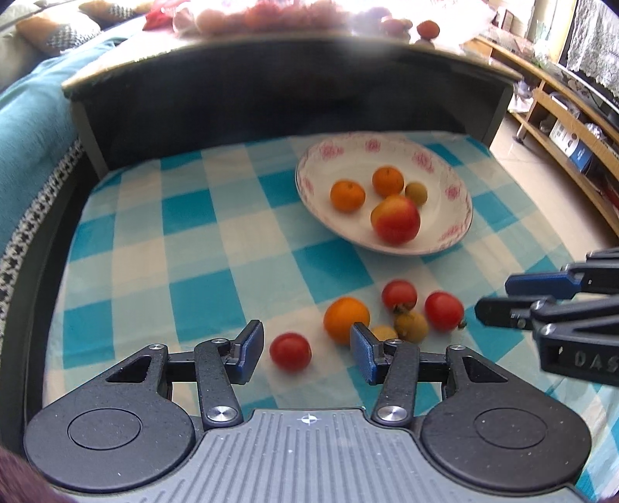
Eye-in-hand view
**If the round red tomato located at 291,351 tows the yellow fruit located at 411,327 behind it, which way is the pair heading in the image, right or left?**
left

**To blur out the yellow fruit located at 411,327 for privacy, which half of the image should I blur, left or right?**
right

